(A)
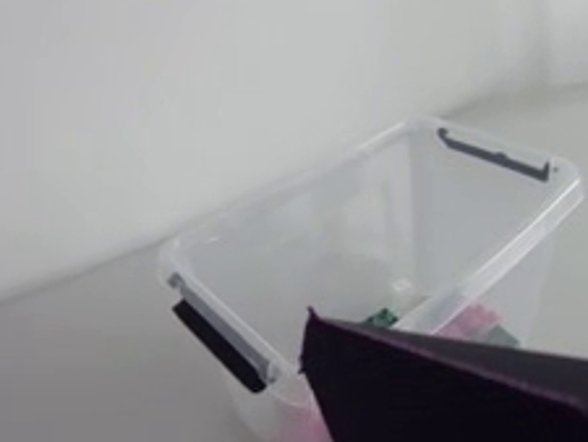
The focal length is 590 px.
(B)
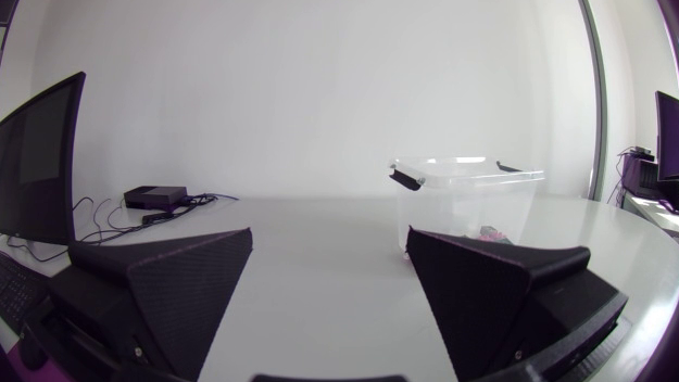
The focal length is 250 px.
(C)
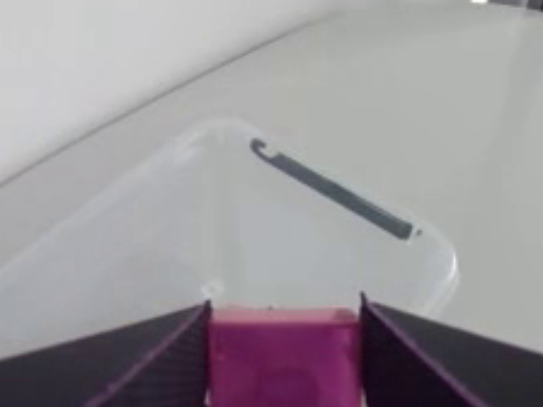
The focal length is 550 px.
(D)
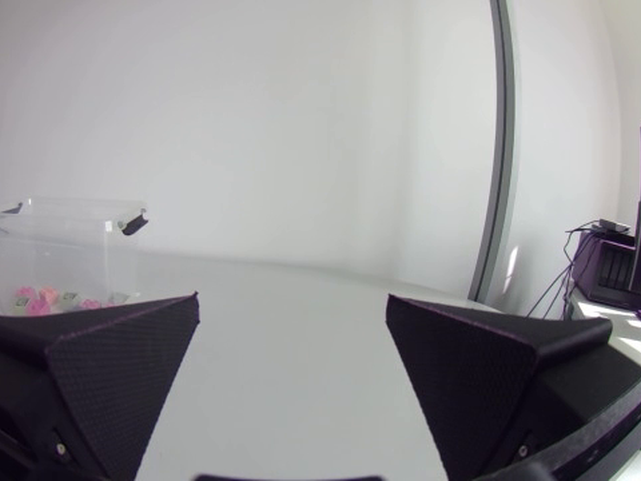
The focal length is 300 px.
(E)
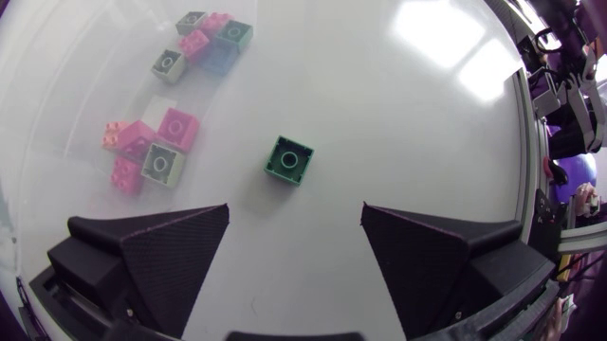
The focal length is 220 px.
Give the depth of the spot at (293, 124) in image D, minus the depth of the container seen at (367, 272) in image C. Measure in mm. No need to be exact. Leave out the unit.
397
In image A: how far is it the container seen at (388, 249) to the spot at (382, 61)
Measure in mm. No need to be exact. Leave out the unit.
371
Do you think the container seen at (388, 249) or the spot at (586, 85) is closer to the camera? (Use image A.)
container seen at (388, 249)
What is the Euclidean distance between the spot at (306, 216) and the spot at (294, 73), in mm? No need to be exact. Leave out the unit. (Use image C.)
381
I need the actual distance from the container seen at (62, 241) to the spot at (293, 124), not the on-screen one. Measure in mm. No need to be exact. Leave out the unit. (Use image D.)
604
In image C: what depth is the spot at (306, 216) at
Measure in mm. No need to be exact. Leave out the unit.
354
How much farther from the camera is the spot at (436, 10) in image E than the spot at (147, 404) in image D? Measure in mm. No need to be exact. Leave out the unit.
217
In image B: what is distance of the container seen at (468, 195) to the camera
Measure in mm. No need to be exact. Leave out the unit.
334
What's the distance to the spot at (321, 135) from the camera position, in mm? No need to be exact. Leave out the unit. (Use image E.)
202
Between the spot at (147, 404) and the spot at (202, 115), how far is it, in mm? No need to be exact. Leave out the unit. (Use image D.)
771
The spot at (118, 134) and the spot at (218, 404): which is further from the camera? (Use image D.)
spot at (118, 134)
